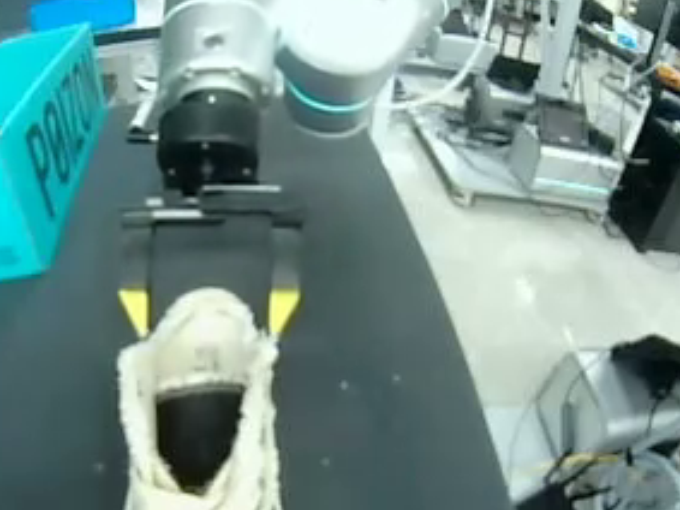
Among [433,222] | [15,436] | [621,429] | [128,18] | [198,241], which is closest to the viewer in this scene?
[15,436]

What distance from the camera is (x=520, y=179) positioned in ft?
6.637

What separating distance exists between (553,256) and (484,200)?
0.366 meters

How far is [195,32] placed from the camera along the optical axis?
1.207ft

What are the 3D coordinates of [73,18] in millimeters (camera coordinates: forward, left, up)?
(1232, 705, 747)

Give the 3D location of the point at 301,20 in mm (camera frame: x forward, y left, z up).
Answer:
(426, 23, 214)

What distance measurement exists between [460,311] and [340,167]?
1.019 meters

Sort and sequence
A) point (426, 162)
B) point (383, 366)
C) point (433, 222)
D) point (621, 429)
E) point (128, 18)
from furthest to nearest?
point (426, 162), point (433, 222), point (128, 18), point (621, 429), point (383, 366)

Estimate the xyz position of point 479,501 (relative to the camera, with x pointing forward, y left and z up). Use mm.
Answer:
(315, -104, -162)

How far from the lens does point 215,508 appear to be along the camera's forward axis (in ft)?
0.689

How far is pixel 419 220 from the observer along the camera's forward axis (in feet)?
6.154

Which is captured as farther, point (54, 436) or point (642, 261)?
point (642, 261)

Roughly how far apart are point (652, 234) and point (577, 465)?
145.0cm

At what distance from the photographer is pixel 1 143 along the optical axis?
34.6cm

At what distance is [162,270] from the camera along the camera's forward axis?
1.465ft

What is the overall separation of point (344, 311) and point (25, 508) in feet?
0.976

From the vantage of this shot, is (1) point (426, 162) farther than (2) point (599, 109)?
No

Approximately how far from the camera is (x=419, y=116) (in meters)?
2.444

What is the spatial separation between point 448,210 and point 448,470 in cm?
169.4

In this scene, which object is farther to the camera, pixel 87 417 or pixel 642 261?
pixel 642 261

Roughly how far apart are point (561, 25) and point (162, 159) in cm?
211.0

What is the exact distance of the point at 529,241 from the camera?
1903mm

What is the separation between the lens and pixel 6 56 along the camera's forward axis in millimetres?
612
